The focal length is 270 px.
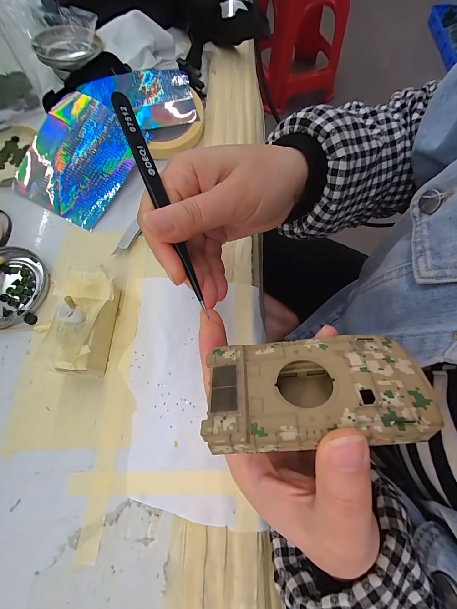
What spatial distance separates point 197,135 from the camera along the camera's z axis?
30.4 cm

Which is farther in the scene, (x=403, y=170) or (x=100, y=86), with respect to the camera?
(x=100, y=86)

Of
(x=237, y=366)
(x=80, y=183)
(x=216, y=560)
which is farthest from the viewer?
(x=80, y=183)

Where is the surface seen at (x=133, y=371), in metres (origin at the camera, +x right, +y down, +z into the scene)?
(-0.079, 0.056, 0.228)

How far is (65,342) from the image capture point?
202 mm

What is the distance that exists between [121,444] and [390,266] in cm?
25.9

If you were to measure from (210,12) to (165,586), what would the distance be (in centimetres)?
58.5

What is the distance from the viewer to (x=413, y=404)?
0.11m

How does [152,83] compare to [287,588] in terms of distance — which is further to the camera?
[152,83]

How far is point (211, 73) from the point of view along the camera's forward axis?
351mm

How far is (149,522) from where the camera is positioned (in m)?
0.19

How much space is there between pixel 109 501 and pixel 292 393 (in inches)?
6.39

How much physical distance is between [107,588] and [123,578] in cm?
1.1

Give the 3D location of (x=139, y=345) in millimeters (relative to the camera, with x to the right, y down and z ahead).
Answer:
(-77, 35, 235)

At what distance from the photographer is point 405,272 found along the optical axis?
21.0 centimetres

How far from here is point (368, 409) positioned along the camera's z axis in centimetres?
11.1

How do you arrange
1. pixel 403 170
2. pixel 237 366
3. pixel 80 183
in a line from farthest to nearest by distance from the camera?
1. pixel 80 183
2. pixel 403 170
3. pixel 237 366

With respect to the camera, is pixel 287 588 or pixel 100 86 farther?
pixel 100 86

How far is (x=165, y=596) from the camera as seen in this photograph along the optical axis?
17.8cm

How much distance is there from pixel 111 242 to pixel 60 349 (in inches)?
4.57

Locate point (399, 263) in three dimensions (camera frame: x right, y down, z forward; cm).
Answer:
(13.7, -3.3, 21.8)

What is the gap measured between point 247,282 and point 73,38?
1.294 ft

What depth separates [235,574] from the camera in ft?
0.58
